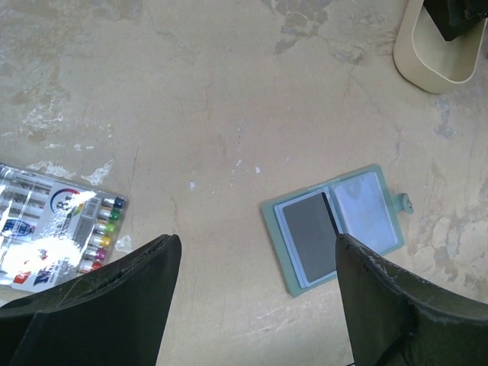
Looking down the gripper's axis, the fingertips are behind the marker pack by 8cm.
To be in line with the marker pack, the fingertips should slide 20cm left.
